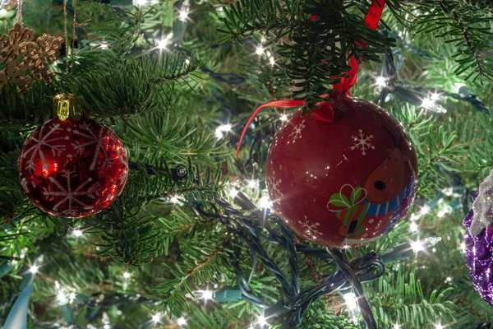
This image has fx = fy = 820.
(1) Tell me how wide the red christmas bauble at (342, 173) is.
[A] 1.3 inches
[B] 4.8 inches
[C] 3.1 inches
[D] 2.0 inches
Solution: [C] 3.1 inches
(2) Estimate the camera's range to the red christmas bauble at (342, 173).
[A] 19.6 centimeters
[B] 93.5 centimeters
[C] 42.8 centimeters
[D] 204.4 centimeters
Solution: [C] 42.8 centimeters
